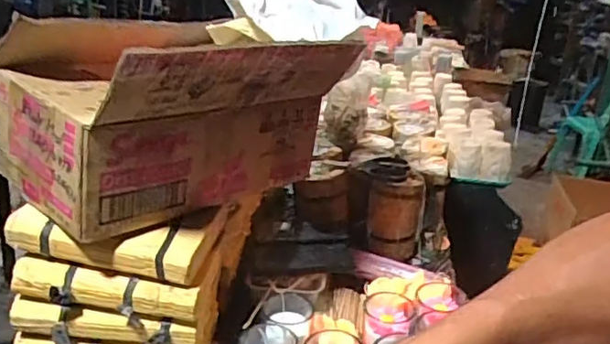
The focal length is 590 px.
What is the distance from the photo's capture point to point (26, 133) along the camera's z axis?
64.8 centimetres

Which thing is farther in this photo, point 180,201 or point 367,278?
point 367,278

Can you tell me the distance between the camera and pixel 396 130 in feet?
4.098

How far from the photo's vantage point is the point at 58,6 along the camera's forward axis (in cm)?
165.1

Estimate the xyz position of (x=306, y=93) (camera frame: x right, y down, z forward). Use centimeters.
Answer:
(0.3, -10.2, 76.8)

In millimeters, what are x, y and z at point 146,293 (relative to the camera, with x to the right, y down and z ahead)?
(-176, 135, 660)

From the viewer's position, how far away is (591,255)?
38.2 cm

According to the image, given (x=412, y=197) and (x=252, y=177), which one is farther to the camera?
(x=412, y=197)

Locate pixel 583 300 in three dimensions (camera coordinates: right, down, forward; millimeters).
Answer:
(179, 83, 366)

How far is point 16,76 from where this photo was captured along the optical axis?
0.668 metres

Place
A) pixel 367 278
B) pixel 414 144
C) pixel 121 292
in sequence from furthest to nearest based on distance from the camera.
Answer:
pixel 414 144 → pixel 367 278 → pixel 121 292

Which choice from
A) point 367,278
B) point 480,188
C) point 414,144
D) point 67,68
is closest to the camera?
point 67,68

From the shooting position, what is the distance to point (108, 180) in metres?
0.607

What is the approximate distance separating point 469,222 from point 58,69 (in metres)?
1.022

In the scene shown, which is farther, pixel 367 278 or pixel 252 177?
pixel 367 278

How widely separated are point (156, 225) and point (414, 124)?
2.419 ft

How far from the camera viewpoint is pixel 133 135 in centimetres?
61.2

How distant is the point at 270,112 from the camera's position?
2.420ft

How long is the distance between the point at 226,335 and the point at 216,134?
1.031 feet

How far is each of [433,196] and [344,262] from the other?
0.749 ft

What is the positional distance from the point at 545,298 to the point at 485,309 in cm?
4.0

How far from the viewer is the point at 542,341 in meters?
0.368

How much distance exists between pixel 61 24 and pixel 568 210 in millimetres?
1589
